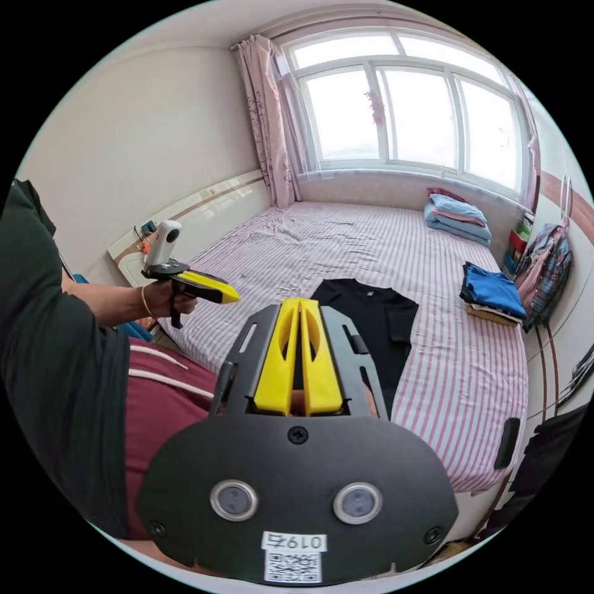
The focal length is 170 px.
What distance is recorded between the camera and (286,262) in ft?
3.637

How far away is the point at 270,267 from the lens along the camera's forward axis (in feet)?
3.631

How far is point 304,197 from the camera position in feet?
6.466

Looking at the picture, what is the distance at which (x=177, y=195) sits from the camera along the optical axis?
1.181 m

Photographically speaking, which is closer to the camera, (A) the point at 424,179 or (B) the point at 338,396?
(B) the point at 338,396

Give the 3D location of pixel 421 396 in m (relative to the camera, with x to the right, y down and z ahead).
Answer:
(0.390, 0.299, 0.425)

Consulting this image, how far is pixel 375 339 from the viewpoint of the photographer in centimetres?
61.2

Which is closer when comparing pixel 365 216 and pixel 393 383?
pixel 393 383

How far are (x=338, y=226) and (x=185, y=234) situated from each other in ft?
4.523

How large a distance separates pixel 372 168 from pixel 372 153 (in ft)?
0.866

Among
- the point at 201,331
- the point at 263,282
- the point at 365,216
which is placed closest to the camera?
the point at 201,331

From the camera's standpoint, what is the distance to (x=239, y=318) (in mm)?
851

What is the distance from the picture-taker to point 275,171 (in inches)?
66.55

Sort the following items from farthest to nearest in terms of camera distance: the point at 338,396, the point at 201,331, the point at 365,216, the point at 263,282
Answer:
the point at 365,216 → the point at 263,282 → the point at 201,331 → the point at 338,396

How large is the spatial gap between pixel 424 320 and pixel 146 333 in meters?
1.546

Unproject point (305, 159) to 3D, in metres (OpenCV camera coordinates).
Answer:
(0.077, -1.723, 1.696)

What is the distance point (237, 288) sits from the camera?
1020 mm

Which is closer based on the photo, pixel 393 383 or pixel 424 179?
pixel 393 383

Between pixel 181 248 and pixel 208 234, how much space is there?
309 millimetres

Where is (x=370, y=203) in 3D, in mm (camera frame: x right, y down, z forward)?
(762, -1061, 1614)

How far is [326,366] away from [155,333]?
144.7cm

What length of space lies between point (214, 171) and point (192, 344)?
1.716 metres

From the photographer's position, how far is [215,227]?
155.4 cm
